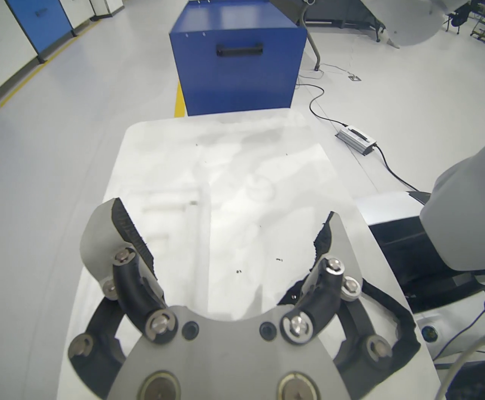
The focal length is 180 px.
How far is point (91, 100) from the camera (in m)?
1.857
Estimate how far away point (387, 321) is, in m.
0.283
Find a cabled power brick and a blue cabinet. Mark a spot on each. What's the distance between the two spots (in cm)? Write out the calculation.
Cabled power brick: pixel (355, 138), depth: about 134.9 cm
Blue cabinet: pixel (237, 56), depth: about 54.1 cm
Difference in the image plane: about 92.8 cm
Depth difference = 134.9 - 54.1 = 80.8 cm
Total distance = sqrt(difference in the image plane^2 + depth difference^2) = sqrt(92.8^2 + 80.8^2) = 123.0 cm
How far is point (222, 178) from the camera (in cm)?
46.9
